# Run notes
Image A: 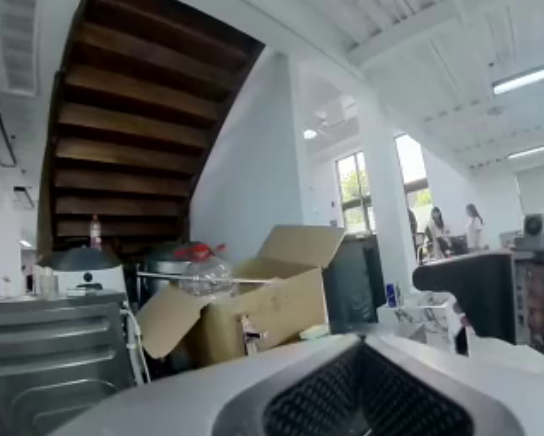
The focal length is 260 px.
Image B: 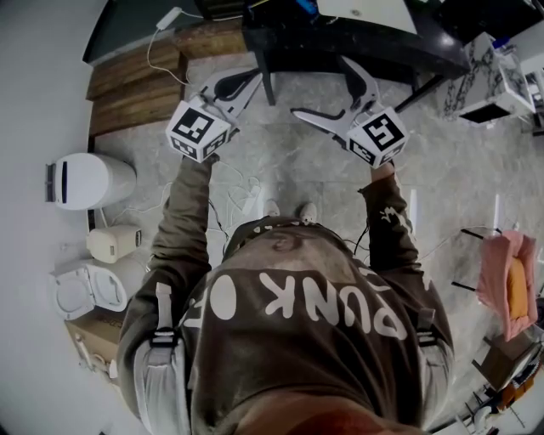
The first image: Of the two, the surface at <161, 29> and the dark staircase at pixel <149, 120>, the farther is the dark staircase at pixel <149, 120>.
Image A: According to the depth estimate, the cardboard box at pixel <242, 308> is 1.0 m from the camera.
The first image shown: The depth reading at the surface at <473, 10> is 1.1 m.
